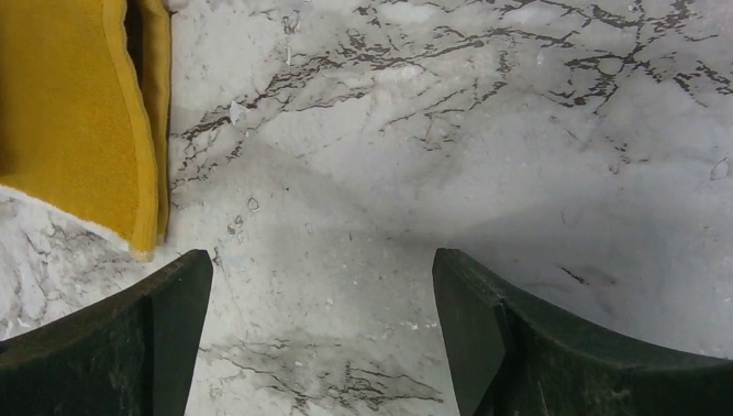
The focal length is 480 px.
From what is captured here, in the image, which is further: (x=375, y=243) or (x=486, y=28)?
(x=375, y=243)

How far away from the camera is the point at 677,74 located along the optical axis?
11.4 centimetres

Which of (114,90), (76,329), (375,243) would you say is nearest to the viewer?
(76,329)

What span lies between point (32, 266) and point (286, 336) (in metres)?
0.219

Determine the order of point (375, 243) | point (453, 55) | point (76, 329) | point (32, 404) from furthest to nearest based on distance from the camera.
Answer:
point (375, 243) → point (453, 55) → point (76, 329) → point (32, 404)

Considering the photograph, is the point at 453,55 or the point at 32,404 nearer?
the point at 32,404

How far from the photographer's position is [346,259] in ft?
0.572

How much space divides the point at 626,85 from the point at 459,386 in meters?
0.087

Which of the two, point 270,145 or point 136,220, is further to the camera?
point 136,220

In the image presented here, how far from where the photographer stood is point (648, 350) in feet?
0.234

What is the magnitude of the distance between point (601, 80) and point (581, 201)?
0.032 meters

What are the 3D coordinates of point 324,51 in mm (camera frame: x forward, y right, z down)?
(160, -14, -53)

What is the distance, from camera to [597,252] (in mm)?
132

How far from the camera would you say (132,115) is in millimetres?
200

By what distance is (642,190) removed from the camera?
0.123 meters

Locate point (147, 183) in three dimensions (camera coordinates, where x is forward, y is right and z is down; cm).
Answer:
(20.5, -9.6, -1.1)

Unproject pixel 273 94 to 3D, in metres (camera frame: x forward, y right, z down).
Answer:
(0.175, -0.035, -0.042)

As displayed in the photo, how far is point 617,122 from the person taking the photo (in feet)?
0.402

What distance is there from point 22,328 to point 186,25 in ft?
0.923

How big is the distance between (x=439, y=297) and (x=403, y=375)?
1.69 inches

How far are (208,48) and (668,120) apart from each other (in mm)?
159

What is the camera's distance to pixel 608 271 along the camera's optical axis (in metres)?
0.131

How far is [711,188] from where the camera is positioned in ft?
0.380
